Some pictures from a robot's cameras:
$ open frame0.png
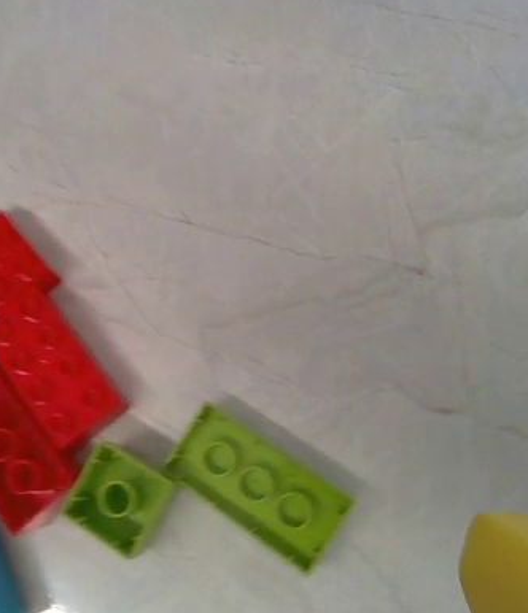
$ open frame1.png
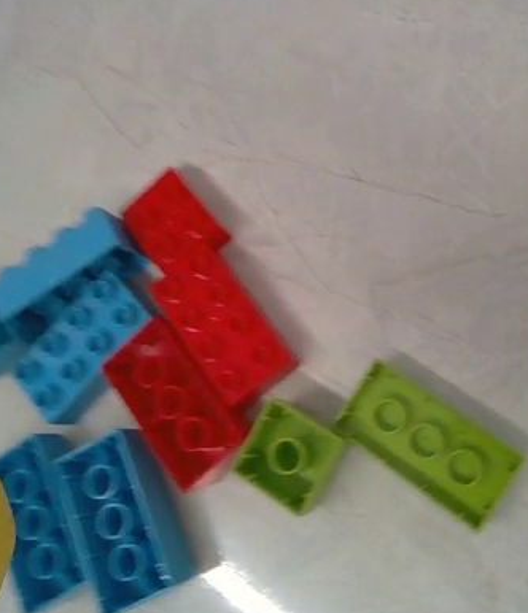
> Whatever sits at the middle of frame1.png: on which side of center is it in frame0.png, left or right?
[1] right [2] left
2
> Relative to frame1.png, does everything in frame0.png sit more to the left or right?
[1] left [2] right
1
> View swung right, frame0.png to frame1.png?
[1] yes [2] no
2
